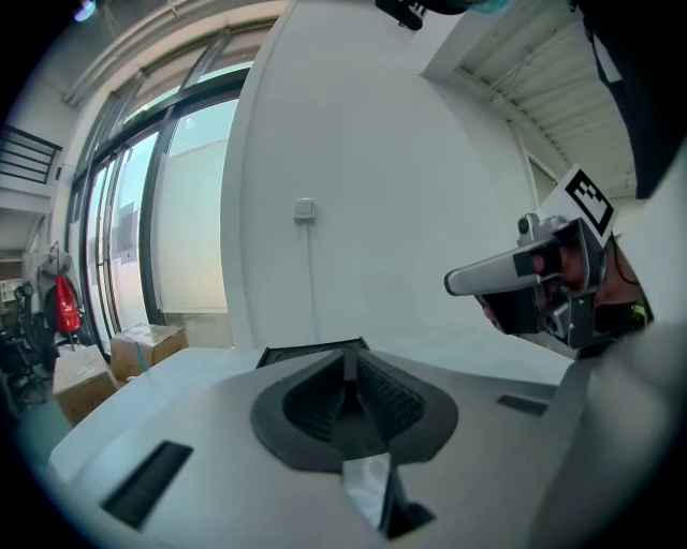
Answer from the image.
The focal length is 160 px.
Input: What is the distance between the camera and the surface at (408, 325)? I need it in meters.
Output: I'd estimate 0.77 m.
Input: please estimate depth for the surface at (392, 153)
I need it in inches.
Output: Around 28 in.
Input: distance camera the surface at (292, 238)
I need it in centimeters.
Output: Estimated at 66 cm.
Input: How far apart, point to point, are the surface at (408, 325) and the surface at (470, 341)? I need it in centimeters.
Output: My estimate is 35 cm.
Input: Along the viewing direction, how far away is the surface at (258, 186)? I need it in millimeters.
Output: The camera is 618 mm from the surface at (258, 186).
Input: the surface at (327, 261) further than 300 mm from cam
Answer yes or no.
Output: Yes.
